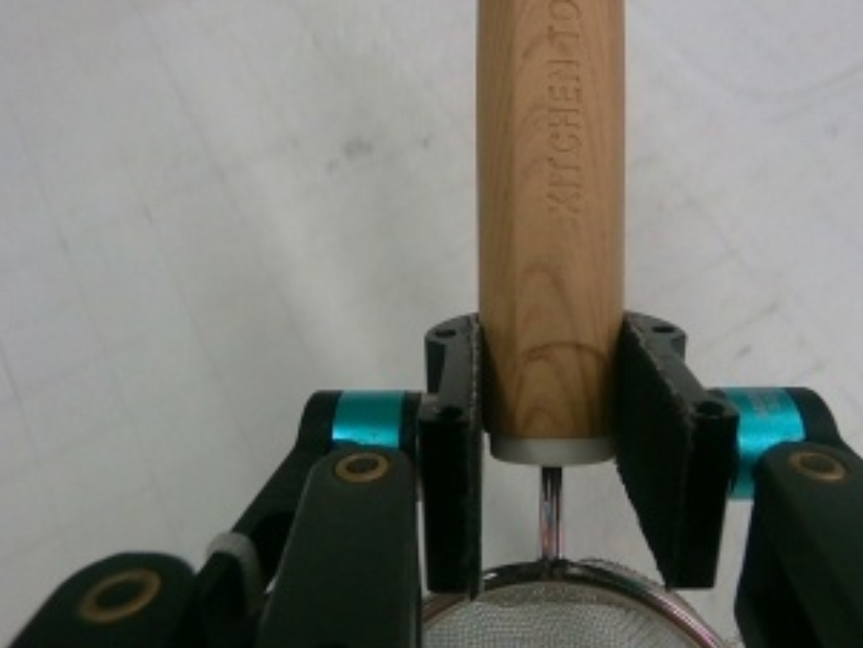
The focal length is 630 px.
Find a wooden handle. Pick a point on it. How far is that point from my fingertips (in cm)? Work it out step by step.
Where the fingertips would meet: at (533, 379), depth ≈ 11.2 cm
Wooden handle: at (549, 64), depth ≈ 9.7 cm
Forward = object depth - fingertip depth = 9.7 - 11.2 = -1.5 cm
Right of the fingertips ≈ 0.1 cm
Down from the fingertips ≈ -5.0 cm
Straight-line distance = √(forward² + right² + down²) = √((-1.5)² + 0.1² + (-5.0)²) = 5.2 cm
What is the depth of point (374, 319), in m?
0.171
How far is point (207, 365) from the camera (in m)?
0.166
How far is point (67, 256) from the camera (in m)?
0.178
